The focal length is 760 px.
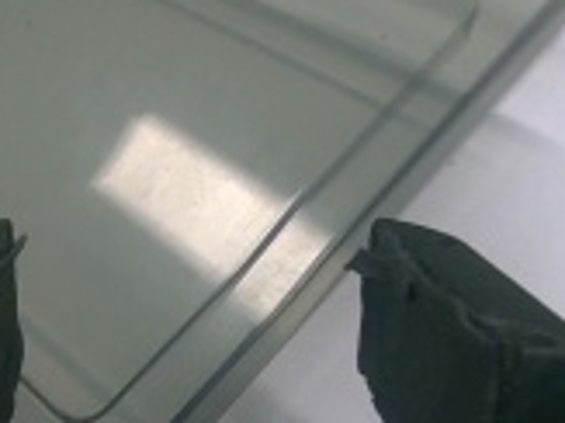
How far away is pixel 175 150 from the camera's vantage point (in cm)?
17.2

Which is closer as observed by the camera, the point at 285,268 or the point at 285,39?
the point at 285,268

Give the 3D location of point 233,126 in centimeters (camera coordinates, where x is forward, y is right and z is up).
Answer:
(17.6, -1.2, 2.0)

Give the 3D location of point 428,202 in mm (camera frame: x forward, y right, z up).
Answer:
(163, 28, 2)

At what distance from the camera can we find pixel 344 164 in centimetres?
16.9

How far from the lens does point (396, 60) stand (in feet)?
0.61

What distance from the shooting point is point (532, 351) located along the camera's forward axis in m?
0.07

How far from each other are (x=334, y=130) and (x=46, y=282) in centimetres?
7.2

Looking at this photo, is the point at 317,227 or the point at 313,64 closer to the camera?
the point at 317,227

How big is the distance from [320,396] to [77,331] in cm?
4.8

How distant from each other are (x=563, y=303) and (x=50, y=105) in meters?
0.12

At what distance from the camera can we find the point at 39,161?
0.560 feet

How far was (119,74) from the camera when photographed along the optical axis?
18.7 cm

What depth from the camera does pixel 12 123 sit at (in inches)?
7.01

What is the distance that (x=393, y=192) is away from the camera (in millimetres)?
164

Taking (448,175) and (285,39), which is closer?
(448,175)

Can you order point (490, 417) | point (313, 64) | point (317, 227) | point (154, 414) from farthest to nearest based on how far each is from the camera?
point (313, 64) > point (317, 227) > point (154, 414) > point (490, 417)

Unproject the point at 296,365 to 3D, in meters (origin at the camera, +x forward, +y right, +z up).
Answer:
(0.142, 0.002, -0.028)

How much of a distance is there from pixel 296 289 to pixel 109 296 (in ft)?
0.12

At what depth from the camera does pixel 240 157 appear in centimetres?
17.0

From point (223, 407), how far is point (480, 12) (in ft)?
0.38

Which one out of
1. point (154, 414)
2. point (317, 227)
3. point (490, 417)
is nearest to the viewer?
point (490, 417)
